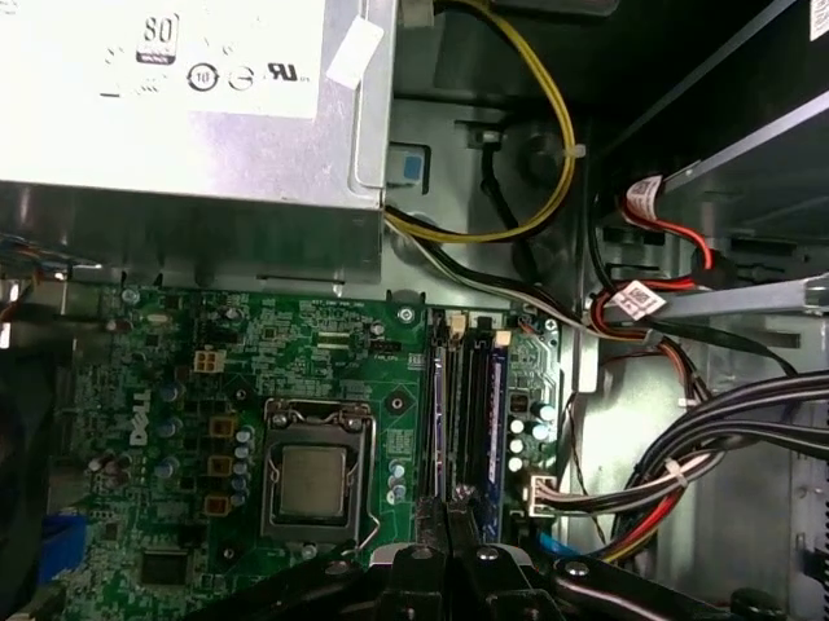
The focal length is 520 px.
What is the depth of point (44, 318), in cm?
20.9
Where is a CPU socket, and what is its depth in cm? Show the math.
Pixel: (317, 440)
Endpoints: (315, 541), (320, 401)
Span in pixels = √((320 − 315)² + (541 − 401)²) = 140 px
Actual span ≈ 6.5 cm
Depth = focal length × actual span ÷ span in pixels = 520 × 6.5 ÷ 140 = 24.1 cm
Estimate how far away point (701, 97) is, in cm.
18.3
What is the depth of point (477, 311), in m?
0.257
